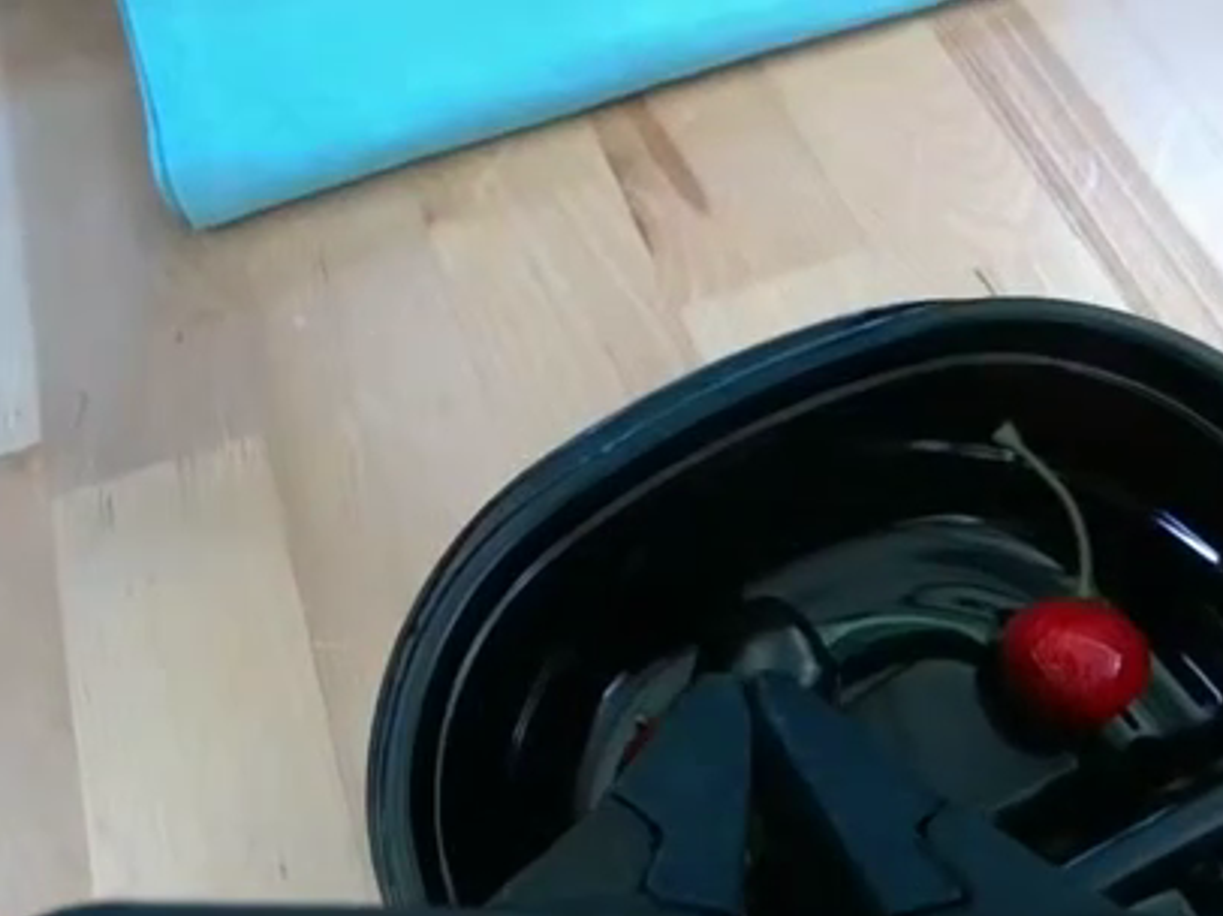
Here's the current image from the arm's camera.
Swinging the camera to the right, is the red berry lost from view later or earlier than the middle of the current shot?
later
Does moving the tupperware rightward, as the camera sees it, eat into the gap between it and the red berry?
yes
